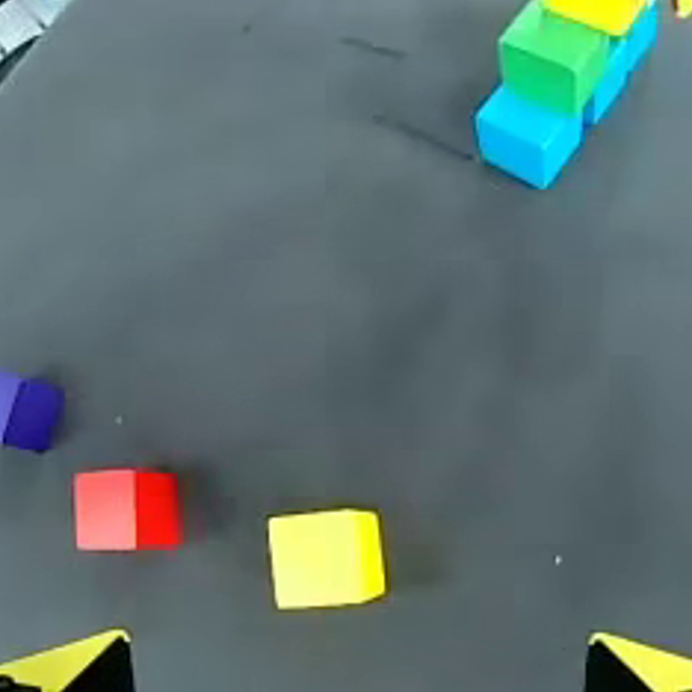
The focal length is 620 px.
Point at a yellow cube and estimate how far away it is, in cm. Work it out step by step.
Position in the image: (329, 551)
Opposite edges: (323, 511), (330, 605)
Apparent span = sqrt((330 - 323)^2 + (605 - 511)^2) = 94 px
True span: about 3.0 cm
Distance from the camera = focal length * true span / apparent span = 620 * 3.0 / 94 = 19.8 cm
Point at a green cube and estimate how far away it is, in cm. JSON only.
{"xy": [551, 60], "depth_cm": 17.2}
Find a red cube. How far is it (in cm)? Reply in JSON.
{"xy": [125, 507], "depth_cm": 21.6}
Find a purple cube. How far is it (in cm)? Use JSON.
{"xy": [13, 409], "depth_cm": 24.3}
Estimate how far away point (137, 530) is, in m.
0.22
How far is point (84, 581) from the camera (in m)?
0.25
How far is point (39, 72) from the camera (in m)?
0.33
